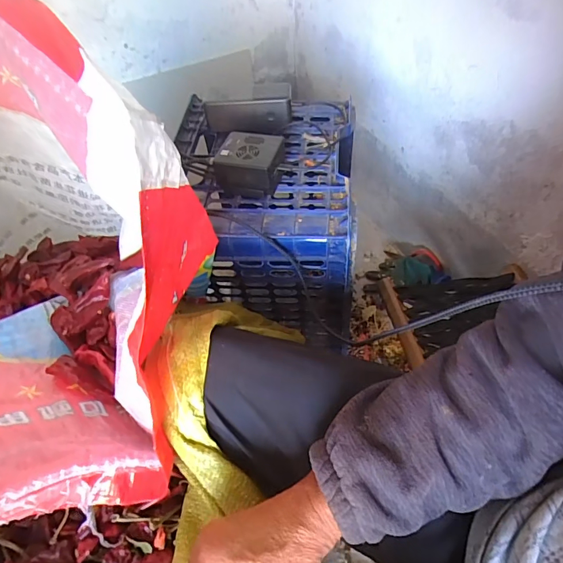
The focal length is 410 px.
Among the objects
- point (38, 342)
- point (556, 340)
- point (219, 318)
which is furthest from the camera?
point (38, 342)

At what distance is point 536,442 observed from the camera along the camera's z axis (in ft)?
0.901

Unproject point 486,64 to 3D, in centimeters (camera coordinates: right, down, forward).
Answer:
(31.5, -33.3, 63.2)

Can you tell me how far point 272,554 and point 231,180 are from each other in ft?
1.353

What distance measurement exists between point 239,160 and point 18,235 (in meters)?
0.411

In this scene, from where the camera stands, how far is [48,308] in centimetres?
52.3

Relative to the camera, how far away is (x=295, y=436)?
1.163 feet

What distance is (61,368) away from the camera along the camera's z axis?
433 millimetres

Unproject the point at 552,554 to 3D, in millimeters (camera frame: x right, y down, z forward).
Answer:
(170, 171, 259)

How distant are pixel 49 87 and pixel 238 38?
84.1 centimetres

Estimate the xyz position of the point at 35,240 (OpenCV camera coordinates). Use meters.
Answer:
(-0.411, -0.069, 0.688)

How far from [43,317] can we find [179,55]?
73.9 cm

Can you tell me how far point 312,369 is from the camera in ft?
1.247

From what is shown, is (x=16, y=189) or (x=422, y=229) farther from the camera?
(x=422, y=229)

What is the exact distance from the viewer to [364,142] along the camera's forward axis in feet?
3.373

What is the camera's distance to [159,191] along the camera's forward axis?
275 mm

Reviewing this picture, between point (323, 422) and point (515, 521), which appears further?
point (323, 422)

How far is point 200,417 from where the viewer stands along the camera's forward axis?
1.170 feet

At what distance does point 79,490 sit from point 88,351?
14.8cm

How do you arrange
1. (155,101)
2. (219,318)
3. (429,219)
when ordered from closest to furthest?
(219,318) → (429,219) → (155,101)

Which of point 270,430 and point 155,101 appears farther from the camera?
point 155,101

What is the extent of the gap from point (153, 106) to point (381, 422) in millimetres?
1008

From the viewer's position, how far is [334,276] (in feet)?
1.864
